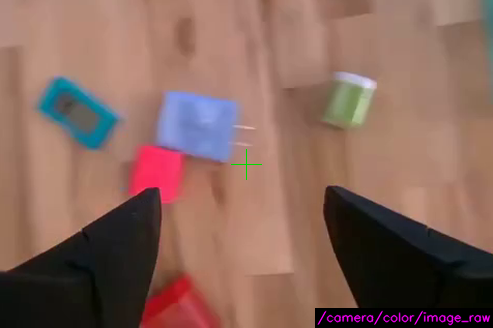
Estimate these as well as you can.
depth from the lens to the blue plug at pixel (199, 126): 25.0 cm.
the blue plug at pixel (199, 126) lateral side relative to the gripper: Left.
